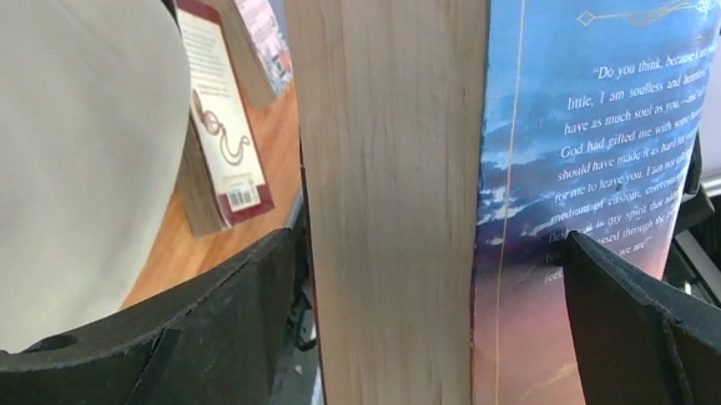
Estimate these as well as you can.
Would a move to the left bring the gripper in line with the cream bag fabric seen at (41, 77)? Yes
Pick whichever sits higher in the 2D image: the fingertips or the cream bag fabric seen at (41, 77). The cream bag fabric seen at (41, 77)
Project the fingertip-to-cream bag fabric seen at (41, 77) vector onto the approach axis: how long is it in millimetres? 127
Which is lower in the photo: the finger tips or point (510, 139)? The finger tips
